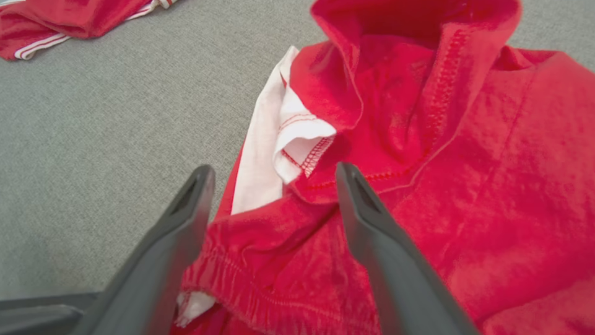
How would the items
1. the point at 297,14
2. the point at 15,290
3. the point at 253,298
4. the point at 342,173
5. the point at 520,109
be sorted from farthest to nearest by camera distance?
the point at 297,14 > the point at 15,290 > the point at 520,109 > the point at 253,298 > the point at 342,173

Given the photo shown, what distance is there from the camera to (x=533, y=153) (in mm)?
137

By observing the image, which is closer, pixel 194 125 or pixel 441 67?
pixel 441 67

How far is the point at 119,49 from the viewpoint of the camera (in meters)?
0.24

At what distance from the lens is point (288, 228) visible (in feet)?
0.43

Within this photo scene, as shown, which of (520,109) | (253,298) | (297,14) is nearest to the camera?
(253,298)

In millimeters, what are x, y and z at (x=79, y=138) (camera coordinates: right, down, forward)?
(-161, -21, 208)

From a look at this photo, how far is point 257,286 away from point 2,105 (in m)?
0.28

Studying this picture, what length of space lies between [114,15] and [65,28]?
0.04m

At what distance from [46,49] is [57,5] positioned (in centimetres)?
4.7

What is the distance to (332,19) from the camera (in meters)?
0.14

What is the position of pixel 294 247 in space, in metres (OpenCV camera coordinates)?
(-0.002, 0.035, 0.135)

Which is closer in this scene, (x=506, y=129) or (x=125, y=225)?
(x=506, y=129)

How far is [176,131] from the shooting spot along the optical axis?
20.0 cm

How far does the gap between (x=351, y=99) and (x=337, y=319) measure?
93 millimetres

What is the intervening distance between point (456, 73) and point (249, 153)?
10.9cm

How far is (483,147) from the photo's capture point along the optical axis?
0.465 ft

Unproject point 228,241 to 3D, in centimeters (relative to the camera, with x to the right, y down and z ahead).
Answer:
(-2.8, 3.0, 12.4)

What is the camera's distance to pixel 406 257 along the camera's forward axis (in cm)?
7.4

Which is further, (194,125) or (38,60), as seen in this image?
(38,60)

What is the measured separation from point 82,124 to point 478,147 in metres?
0.25

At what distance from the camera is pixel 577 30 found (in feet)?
0.74

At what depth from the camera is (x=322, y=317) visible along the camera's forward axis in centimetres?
12.1
